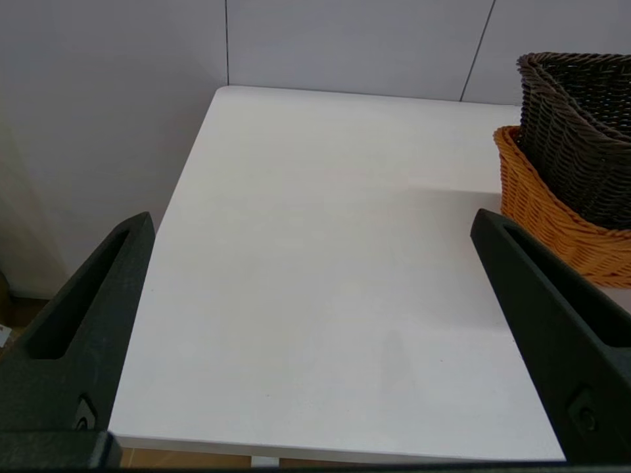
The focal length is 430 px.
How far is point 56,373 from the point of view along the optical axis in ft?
0.22

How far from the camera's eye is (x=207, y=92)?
72.2cm

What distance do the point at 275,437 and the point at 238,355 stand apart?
69 mm

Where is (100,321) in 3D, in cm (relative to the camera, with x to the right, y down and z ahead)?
(-4.2, 1.7, 8.0)

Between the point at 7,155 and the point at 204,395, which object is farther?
the point at 7,155

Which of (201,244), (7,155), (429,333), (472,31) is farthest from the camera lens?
(7,155)

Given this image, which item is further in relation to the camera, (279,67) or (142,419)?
(279,67)

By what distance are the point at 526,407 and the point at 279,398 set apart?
184 mm

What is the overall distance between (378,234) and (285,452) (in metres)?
0.24

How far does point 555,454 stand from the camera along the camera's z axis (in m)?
0.30

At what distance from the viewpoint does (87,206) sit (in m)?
0.89

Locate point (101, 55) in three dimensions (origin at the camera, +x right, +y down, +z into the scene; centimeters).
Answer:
(-35.2, -29.8, 67.4)

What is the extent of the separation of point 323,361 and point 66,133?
0.71 m

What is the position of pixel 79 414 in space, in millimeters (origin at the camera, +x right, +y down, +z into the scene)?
(-41, 31, 71)

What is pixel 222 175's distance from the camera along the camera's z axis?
1.654 ft

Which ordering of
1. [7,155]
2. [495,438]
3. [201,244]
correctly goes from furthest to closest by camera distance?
1. [7,155]
2. [201,244]
3. [495,438]

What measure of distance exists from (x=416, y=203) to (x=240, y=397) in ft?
1.02

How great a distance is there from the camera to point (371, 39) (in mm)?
670

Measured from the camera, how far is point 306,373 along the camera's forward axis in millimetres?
319

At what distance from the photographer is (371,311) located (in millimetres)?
372

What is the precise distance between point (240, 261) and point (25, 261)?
3.098 feet

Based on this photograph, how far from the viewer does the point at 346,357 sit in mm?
334

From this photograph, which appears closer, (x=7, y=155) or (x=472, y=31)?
(x=472, y=31)
